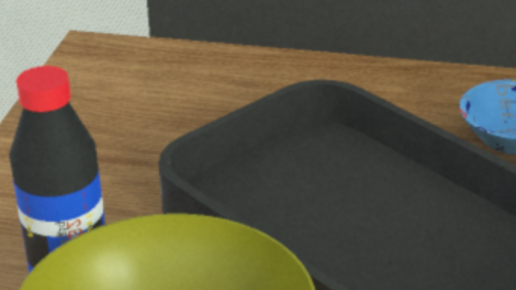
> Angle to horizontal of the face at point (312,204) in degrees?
0
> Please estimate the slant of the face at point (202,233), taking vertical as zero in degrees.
20
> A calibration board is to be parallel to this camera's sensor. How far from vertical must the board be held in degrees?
33
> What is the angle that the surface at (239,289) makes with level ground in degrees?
54
